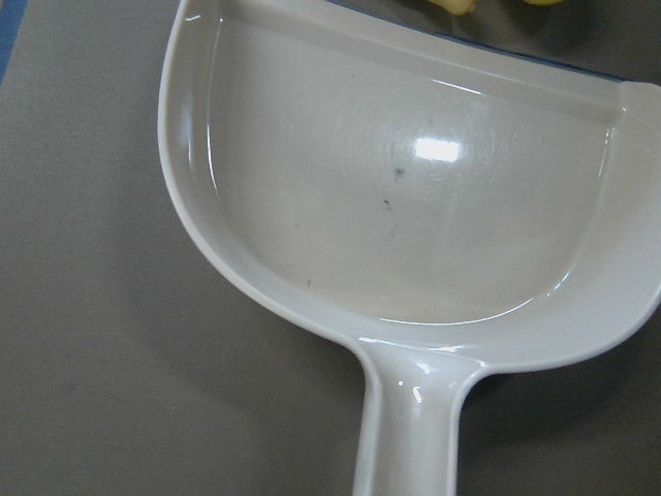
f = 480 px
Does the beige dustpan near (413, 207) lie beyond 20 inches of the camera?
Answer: No.
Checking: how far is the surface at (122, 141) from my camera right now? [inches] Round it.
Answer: 8
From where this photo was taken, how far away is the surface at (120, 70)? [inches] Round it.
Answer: 9
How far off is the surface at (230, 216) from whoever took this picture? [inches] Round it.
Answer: 9
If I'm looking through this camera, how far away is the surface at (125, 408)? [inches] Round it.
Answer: 8
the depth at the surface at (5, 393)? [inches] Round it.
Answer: 8
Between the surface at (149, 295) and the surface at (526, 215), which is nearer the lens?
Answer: surface at (149, 295)
